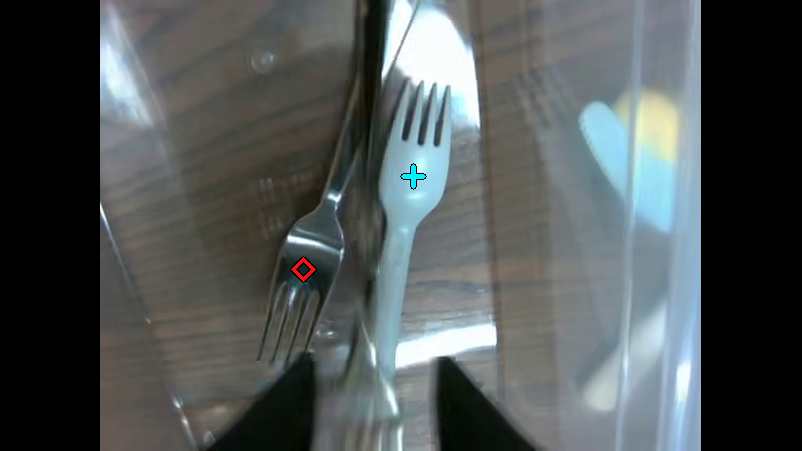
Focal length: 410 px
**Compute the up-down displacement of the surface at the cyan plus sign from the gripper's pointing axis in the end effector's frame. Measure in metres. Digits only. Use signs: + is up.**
0.023

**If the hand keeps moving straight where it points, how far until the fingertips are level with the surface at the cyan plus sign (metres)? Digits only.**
0.071

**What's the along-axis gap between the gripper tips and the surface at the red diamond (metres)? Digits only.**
0.074

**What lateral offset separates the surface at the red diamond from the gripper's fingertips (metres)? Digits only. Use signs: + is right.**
-0.030

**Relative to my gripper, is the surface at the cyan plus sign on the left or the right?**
right

